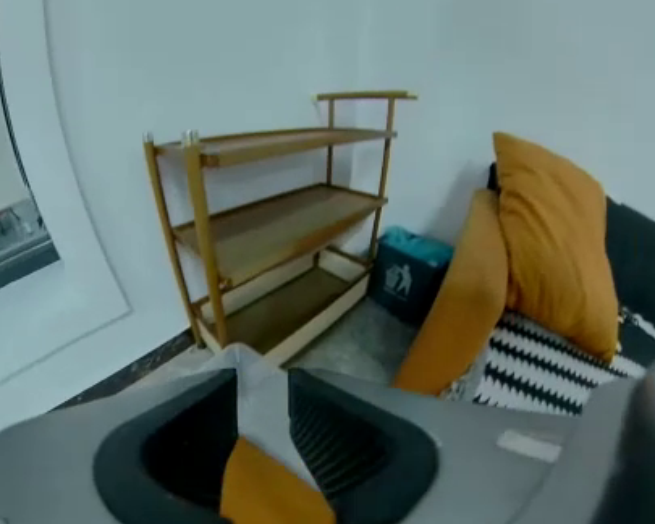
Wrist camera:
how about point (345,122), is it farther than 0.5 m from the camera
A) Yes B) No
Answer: A)
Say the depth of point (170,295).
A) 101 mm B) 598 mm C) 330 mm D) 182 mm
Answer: B)
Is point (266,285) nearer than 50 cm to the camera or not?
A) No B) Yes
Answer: A)
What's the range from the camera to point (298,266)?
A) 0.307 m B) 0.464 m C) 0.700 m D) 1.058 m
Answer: D)
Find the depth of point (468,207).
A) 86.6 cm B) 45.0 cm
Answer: A)
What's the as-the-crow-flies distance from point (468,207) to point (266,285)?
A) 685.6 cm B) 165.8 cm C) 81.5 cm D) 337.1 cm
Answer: C)
